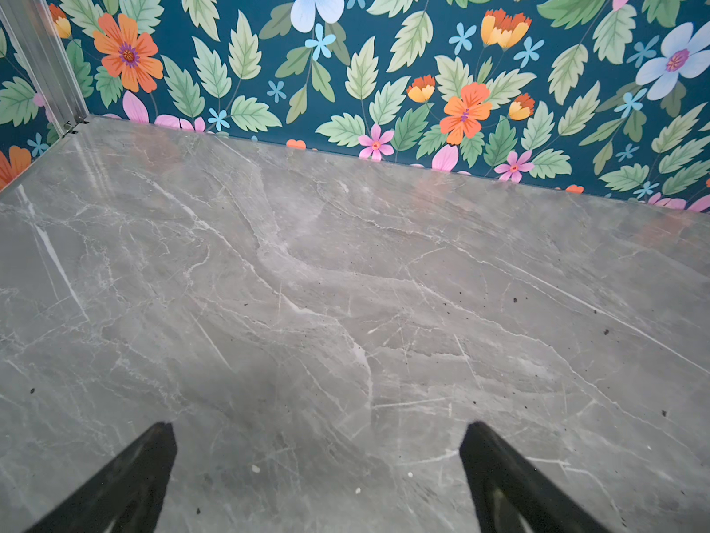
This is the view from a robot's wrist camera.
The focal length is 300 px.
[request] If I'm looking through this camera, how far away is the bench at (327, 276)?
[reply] Approximately 0.310 m
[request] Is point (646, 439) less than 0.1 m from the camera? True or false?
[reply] False
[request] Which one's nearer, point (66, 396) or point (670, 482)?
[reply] Point (66, 396)
